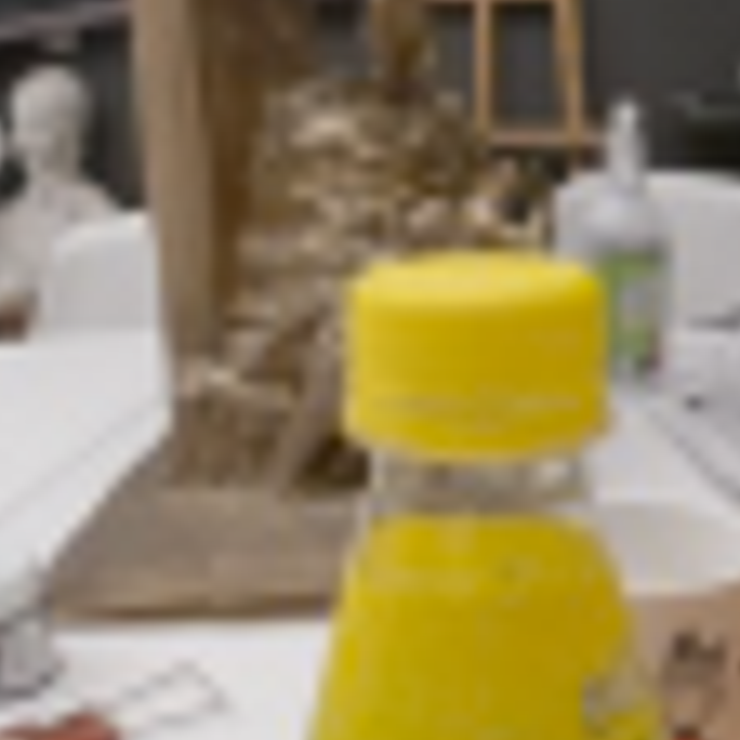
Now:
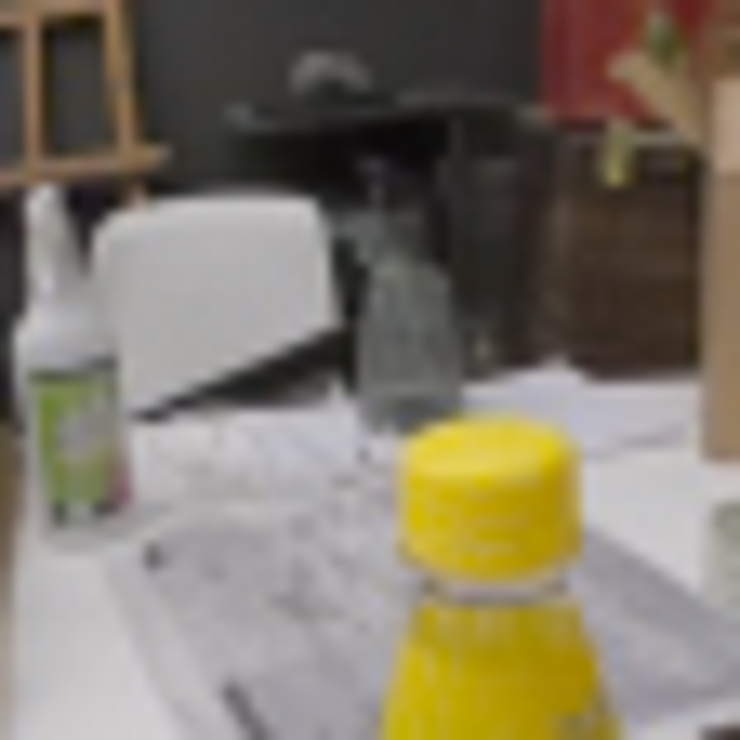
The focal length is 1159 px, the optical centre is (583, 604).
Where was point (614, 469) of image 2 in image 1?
out of view
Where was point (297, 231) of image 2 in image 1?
out of view
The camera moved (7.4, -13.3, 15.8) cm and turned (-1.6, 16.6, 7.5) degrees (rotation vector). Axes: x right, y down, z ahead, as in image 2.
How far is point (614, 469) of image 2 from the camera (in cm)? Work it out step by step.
In image 1: out of view, so can't triangulate
Depth ~ 82.7 cm
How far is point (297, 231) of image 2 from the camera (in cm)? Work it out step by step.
In image 1: out of view, so can't triangulate
Depth ~ 157.6 cm
